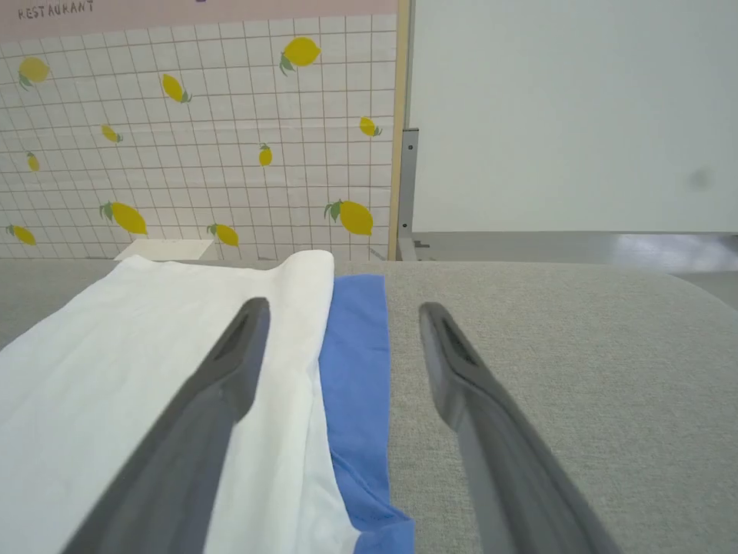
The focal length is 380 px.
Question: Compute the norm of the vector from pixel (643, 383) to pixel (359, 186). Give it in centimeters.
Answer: 70 centimeters

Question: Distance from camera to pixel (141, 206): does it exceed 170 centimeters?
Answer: Nope

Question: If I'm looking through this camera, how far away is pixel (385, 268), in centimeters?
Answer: 43 centimeters

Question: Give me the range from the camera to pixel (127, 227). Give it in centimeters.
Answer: 95 centimeters

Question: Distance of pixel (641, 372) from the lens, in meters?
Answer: 0.30 meters

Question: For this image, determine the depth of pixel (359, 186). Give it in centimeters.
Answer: 88 centimeters

